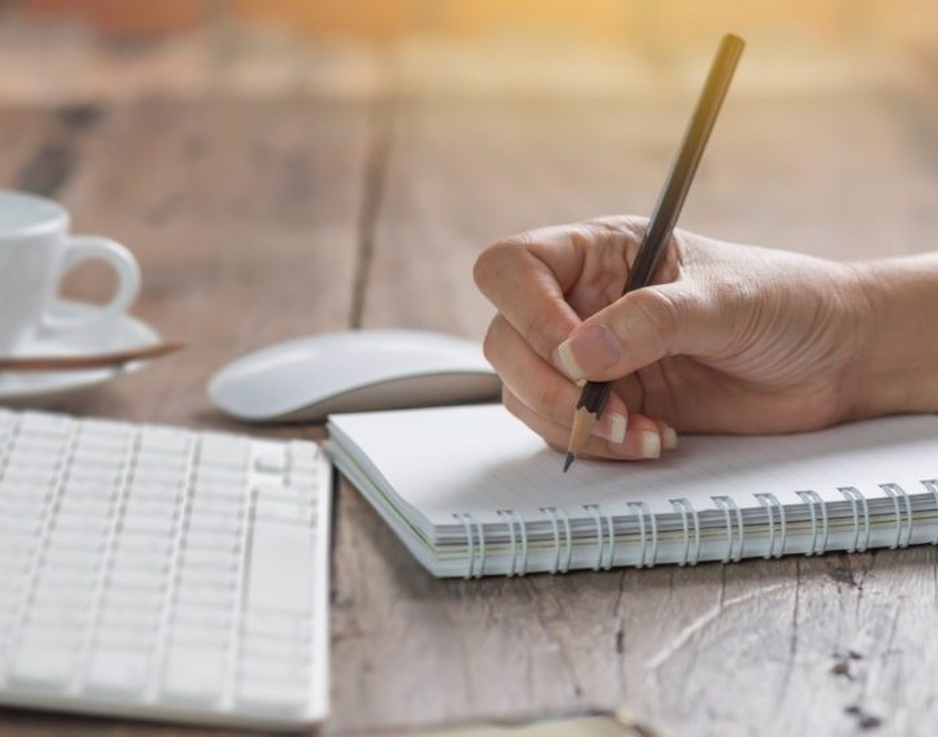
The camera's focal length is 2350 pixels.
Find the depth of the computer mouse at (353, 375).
88 centimeters
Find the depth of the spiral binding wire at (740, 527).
75 centimeters
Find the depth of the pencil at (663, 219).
81 centimeters
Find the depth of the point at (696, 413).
84 centimeters
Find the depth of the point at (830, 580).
75 centimeters
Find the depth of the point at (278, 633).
68 centimeters
